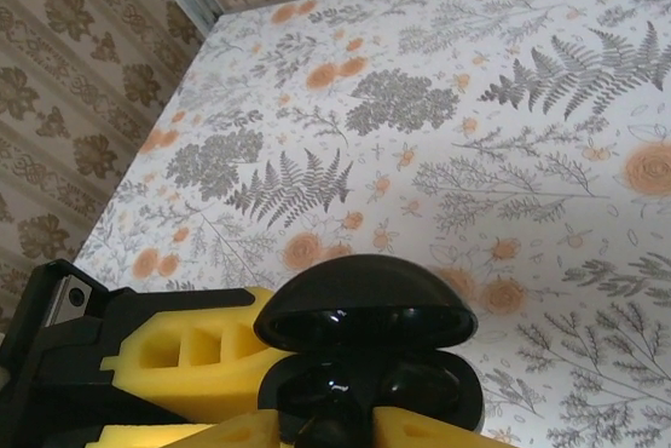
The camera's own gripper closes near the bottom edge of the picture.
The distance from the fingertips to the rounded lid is 2.6 cm.
